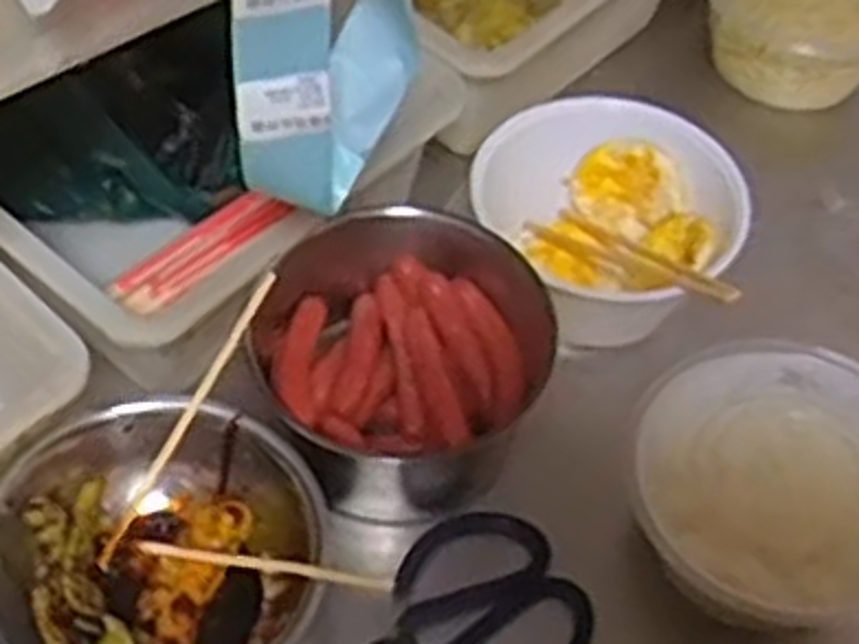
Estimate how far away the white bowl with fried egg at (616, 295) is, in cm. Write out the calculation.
Endpoints: (508, 119), (656, 331)
Actual size ≈ 16.3 cm
Size in the image = √((656 - 508)² + (331 - 119)²) = 259 px
Focal length ≈ 1280 px
Distance = focal length × actual size / size in the image = 1280 × 16.3 / 259 = 80.6 cm
